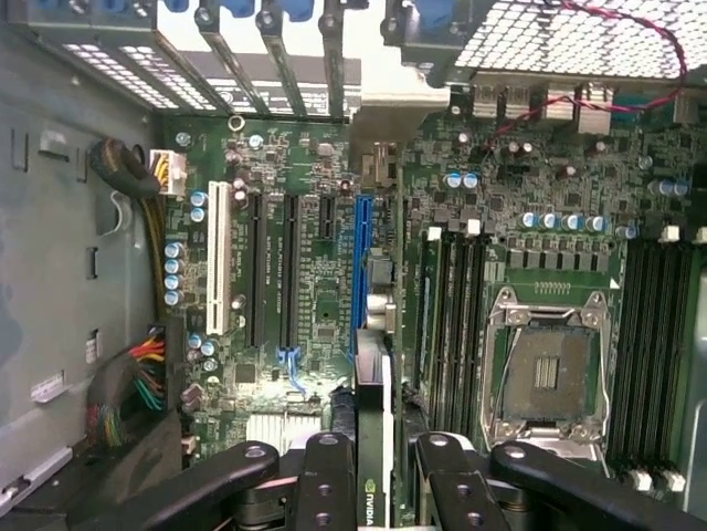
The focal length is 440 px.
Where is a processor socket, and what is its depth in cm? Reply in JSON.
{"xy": [550, 372], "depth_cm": 26.3}
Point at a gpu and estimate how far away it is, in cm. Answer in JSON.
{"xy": [373, 382], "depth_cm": 13.2}
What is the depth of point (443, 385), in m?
0.263
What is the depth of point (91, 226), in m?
0.194
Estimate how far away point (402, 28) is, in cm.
14.3
